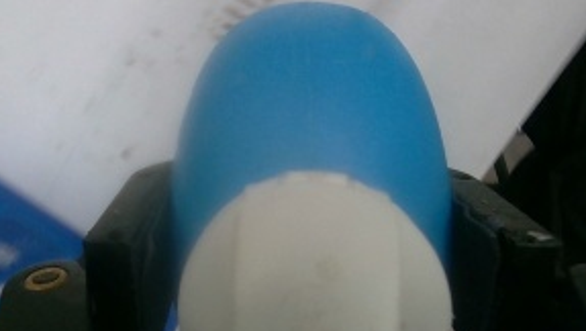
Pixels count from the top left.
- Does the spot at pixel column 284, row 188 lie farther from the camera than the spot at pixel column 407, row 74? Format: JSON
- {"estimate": false}
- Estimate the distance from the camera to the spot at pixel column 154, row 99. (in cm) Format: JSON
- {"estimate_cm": 36.1}
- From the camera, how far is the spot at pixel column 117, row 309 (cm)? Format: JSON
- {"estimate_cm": 7.0}
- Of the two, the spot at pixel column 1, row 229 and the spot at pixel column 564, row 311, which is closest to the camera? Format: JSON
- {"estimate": "spot at pixel column 564, row 311"}
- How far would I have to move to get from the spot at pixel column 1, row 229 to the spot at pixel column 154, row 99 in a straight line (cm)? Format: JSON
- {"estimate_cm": 15.1}
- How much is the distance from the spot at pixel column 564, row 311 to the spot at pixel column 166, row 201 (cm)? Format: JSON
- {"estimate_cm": 7.0}
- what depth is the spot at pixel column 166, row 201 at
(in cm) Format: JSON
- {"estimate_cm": 8.5}
